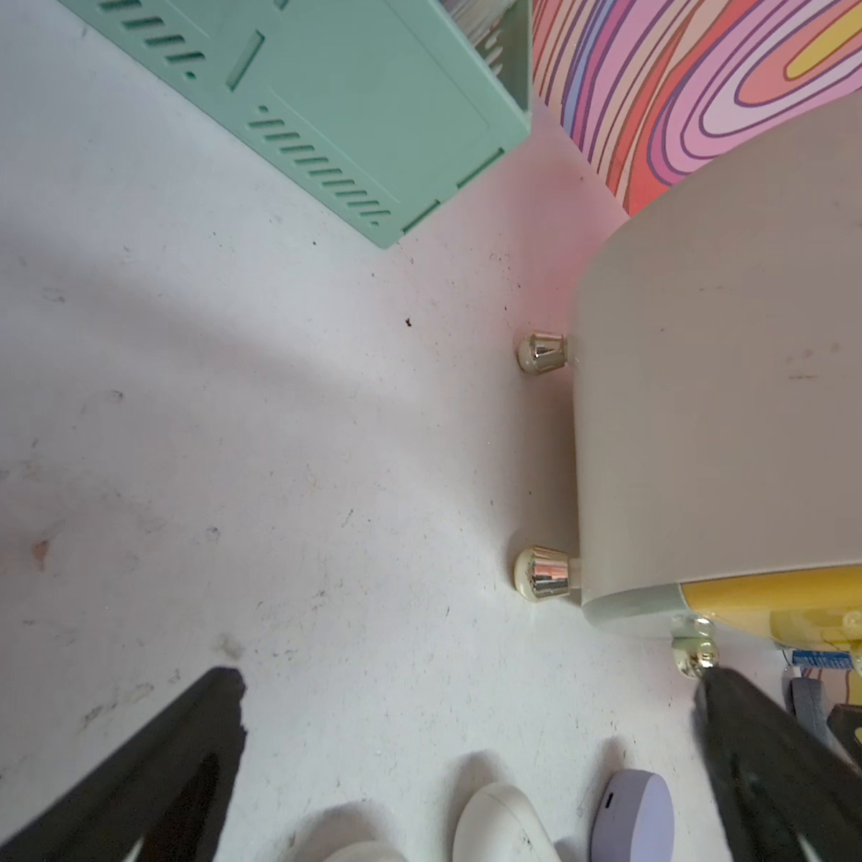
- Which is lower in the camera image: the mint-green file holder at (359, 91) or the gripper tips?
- The gripper tips.
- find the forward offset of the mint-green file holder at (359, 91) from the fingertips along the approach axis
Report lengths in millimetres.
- Approximately 138 millimetres.
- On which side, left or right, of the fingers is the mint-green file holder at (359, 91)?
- Left.
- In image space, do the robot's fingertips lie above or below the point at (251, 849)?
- Above.
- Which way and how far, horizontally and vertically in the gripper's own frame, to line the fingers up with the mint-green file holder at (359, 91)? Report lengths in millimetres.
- Left by 38 millimetres, up by 109 millimetres.
